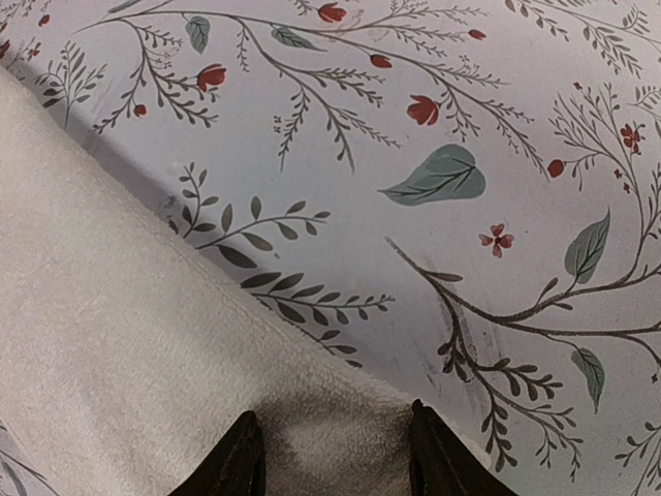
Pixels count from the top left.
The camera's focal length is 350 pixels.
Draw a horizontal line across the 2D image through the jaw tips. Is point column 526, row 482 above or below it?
below
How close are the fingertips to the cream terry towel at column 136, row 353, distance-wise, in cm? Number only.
6.5
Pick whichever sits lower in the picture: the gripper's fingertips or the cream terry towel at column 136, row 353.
the gripper's fingertips
